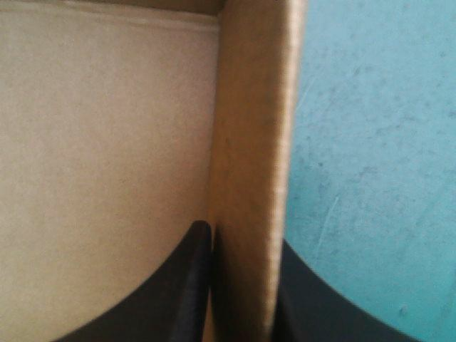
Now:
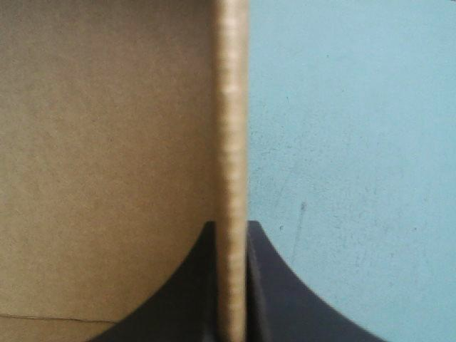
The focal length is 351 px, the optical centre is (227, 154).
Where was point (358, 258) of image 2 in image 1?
out of view
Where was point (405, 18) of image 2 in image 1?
out of view
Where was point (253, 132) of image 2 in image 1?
[365, 72]
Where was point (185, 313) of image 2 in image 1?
on the gripper
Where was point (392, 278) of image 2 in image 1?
out of view
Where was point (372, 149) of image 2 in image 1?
out of view
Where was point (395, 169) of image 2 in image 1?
out of view
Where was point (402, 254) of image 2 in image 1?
out of view
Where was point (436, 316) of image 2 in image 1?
out of view
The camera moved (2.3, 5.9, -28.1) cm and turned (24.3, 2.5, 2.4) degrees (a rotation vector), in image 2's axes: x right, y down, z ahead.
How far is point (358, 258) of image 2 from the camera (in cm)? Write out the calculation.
Same point in image 1: out of view, so can't triangulate
Depth by eye ≈ 40.6 cm
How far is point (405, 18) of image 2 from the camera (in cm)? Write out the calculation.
Same point in image 1: out of view, so can't triangulate
Depth by eye ≈ 51.4 cm
